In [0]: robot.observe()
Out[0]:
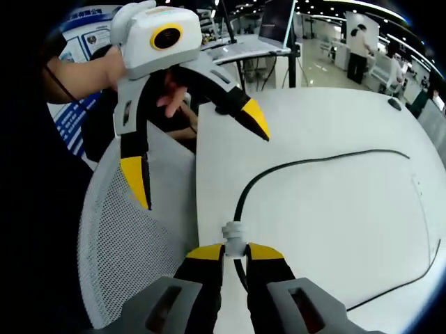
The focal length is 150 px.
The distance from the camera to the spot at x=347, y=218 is 7 inches.
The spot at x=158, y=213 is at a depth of 9 inches.
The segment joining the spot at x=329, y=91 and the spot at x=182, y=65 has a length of 22 inches.
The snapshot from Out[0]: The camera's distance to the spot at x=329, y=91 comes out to 16 inches.
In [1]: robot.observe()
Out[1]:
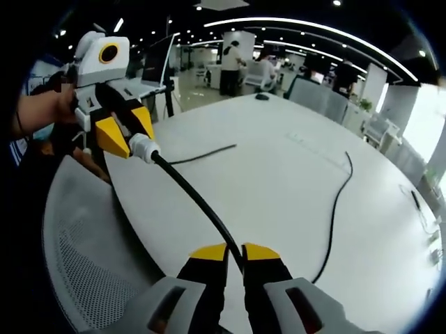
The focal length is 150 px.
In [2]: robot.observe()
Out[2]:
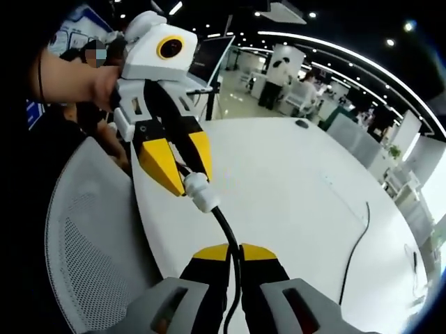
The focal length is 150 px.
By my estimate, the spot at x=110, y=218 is 8 inches from the camera.
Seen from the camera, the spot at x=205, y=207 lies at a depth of 4 inches.
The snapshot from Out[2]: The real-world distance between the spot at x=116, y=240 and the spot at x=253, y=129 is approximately 26 inches.
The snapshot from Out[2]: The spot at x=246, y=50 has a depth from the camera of 166 inches.
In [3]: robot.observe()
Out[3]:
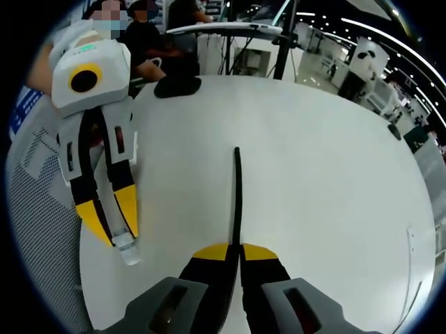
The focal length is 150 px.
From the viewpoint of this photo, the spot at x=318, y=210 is 6 inches away.
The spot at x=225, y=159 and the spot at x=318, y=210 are 5 inches apart.
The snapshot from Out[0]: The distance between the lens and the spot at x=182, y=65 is 5 inches.
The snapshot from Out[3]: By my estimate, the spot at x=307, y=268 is 4 inches from the camera.
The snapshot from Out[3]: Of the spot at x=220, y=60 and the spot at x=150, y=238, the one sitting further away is the spot at x=220, y=60.
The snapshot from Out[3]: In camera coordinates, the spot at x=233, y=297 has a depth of 4 inches.
